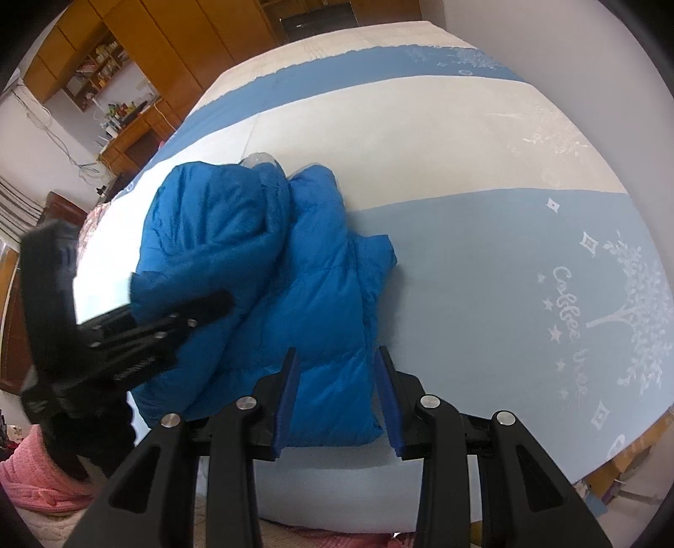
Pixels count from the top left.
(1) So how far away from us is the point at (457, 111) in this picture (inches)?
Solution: Its depth is about 11.7 inches.
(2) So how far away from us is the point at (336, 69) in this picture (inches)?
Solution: Its depth is about 17.6 inches.
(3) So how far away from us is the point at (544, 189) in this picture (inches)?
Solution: Its depth is about 8.5 inches.
